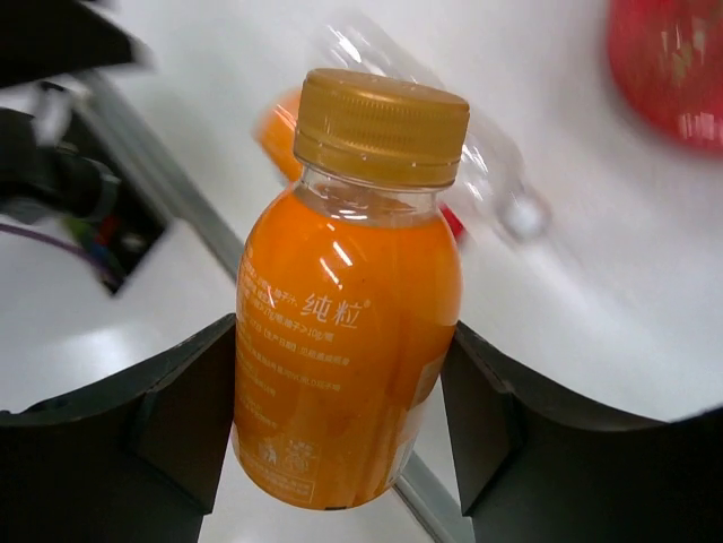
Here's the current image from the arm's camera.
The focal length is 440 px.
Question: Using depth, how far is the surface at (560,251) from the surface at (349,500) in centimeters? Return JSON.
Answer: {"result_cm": 26.7}

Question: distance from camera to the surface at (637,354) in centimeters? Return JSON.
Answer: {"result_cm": 30.9}

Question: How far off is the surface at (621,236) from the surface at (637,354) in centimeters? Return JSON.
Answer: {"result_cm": 8.4}

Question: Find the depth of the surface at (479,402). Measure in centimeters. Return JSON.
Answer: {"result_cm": 9.9}

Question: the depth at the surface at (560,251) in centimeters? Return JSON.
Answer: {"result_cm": 32.8}

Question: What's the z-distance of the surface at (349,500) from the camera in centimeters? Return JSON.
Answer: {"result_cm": 12.5}

